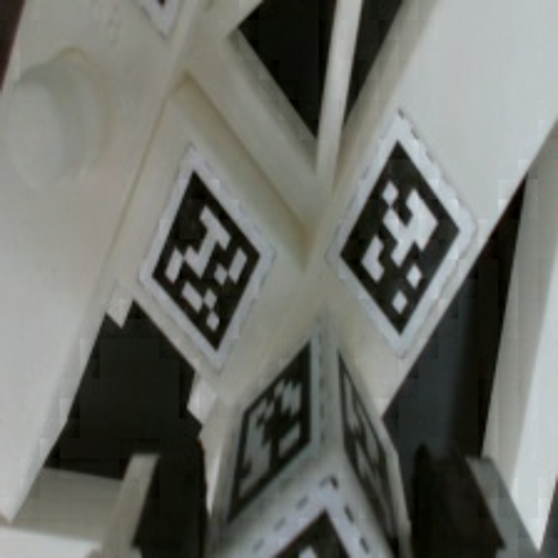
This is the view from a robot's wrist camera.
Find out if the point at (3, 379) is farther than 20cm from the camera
nope

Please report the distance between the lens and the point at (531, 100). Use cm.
The camera is 8.5cm from the point at (531, 100).

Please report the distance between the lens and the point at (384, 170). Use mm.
Its depth is about 91mm.

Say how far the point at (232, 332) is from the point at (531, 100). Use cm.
About 7.5cm apart.

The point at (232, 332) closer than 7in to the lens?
yep

